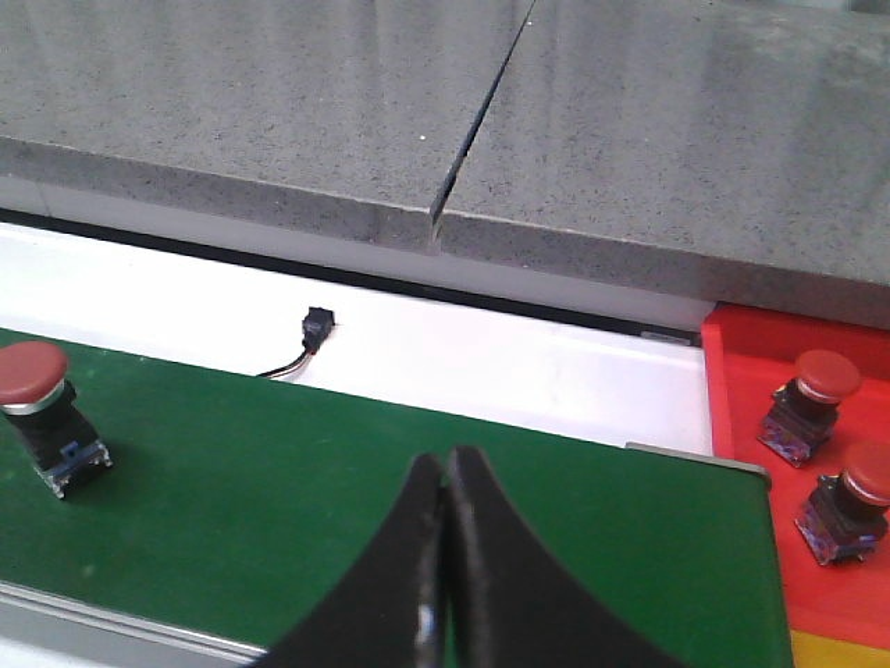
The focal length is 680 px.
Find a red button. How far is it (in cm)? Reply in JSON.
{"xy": [32, 365], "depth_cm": 31.2}
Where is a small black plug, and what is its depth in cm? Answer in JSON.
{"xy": [320, 320], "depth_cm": 53.5}
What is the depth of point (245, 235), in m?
0.59
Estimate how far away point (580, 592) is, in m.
0.07
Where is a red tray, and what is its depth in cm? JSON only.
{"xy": [753, 344], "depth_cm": 52.8}
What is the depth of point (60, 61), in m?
0.67
